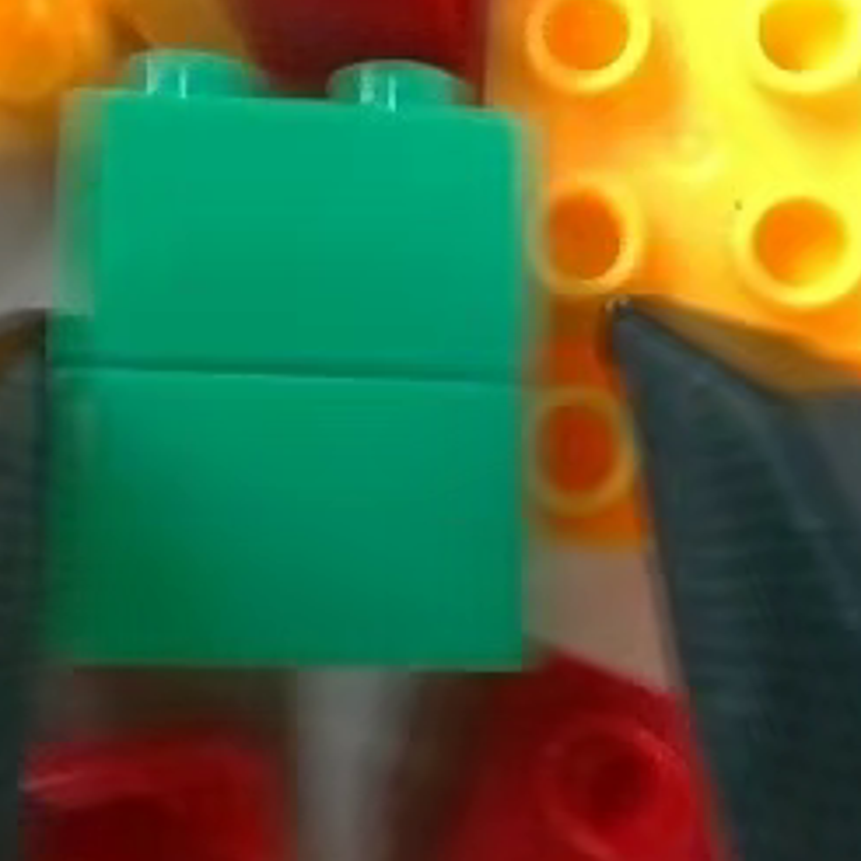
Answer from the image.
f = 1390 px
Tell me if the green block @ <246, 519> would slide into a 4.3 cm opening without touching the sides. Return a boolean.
true

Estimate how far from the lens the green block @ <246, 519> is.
~9.2 cm

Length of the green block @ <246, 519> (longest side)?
~3.1 cm

